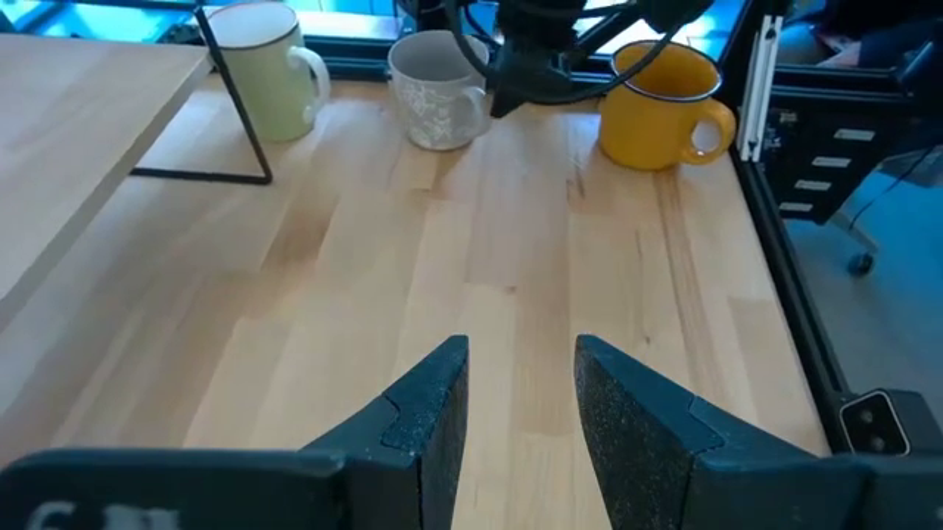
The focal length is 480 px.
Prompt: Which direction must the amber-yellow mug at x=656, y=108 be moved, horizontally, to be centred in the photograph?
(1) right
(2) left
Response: 2

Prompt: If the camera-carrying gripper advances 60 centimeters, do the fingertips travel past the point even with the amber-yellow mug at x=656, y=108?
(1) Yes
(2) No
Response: 1

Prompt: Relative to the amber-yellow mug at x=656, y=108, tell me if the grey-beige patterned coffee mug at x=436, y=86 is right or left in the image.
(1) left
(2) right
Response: 1

